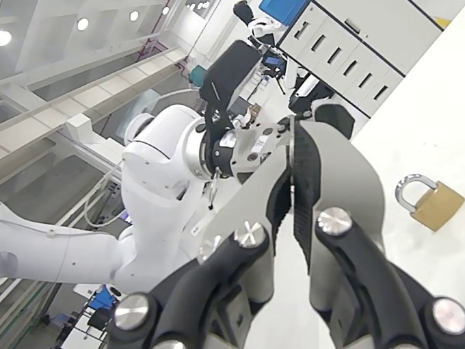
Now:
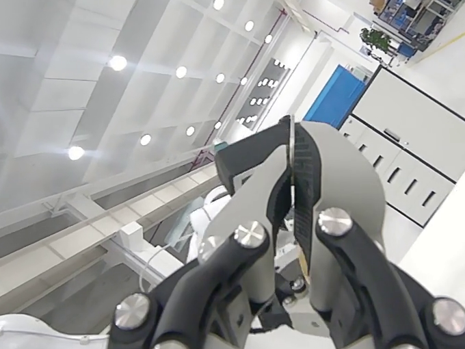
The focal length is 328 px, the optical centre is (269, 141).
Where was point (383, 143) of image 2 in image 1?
[343, 34]
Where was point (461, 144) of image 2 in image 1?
[417, 39]
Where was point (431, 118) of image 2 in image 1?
[392, 10]
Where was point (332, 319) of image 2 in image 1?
on the gripper
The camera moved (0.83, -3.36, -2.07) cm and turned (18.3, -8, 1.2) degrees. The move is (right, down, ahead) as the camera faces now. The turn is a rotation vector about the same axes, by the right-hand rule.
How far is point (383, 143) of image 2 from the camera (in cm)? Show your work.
In image 1: (343, 34)
Lens distortion: small
Corrected for the turn = (343, 34) rotated by (-18.3, 8, -1.2) degrees = (387, 138)
Parallax in y = 138 - 143 = -5 px, too small to triangulate
Depth by eye ≈ 215.3 cm
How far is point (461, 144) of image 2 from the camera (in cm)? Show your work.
In image 1: (417, 39)
Lens distortion: too large to triangulate
Depth by eye ≈ 205.4 cm
